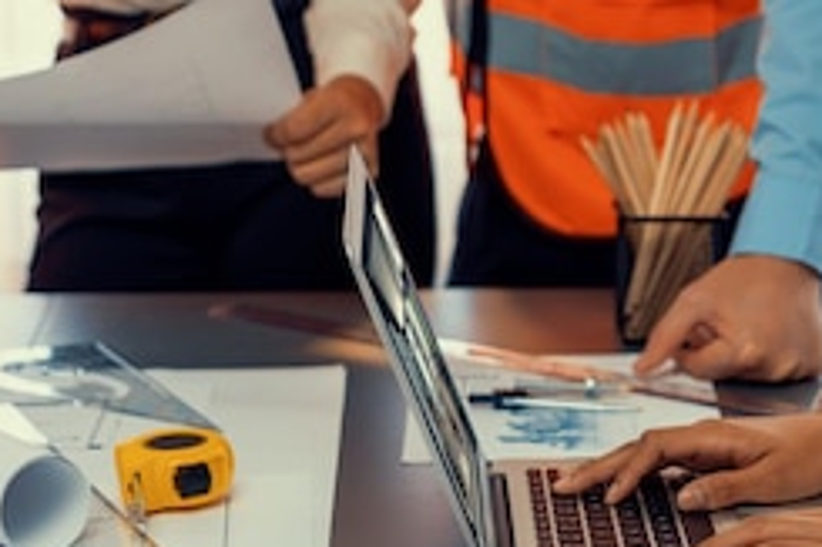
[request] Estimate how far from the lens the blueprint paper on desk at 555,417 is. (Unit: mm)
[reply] 2619 mm
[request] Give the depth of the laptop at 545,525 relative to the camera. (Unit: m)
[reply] 2.305 m
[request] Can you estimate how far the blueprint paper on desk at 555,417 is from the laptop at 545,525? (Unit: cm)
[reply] 32.2 cm
